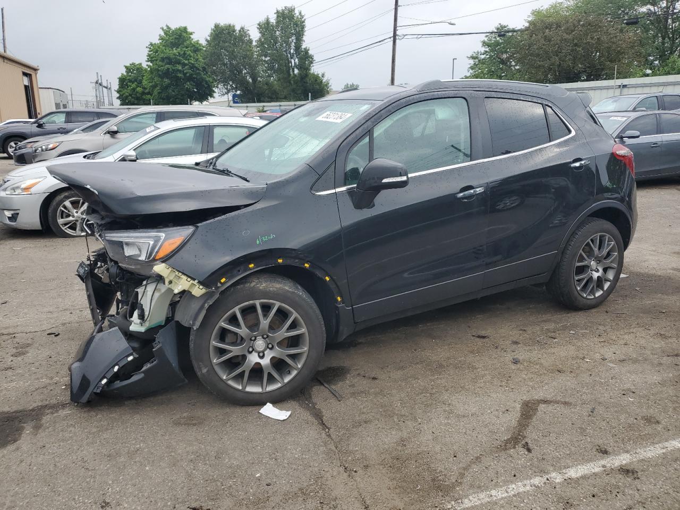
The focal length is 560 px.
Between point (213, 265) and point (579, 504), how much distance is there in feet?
7.01

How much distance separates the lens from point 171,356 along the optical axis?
10.3 ft

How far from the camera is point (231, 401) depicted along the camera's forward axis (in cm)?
332

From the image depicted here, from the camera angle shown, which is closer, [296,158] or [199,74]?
[296,158]

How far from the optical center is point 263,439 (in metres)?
3.02

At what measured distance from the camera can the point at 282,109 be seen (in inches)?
1473

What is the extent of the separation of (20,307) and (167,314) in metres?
2.71

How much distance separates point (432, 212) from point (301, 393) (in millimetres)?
1457

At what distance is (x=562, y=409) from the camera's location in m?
3.27

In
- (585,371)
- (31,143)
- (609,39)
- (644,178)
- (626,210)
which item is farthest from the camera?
(609,39)

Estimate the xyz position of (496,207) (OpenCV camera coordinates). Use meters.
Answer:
(1.12, -0.34, 3.98)

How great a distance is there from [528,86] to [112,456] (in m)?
3.92

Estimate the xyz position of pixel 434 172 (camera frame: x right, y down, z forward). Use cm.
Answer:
(64, -56, 377)

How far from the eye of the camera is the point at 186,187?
10.3 ft

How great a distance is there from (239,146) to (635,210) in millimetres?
3481

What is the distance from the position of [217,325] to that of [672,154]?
37.7 feet

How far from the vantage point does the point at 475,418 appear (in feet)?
10.5

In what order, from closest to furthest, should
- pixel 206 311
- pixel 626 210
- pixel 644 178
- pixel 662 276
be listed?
pixel 206 311, pixel 626 210, pixel 662 276, pixel 644 178

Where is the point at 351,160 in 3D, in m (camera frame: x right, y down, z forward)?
(0.07, -0.60, 3.53)

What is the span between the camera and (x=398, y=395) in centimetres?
347

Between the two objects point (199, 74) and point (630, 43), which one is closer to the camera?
point (630, 43)

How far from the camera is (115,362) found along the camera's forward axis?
3.11 meters
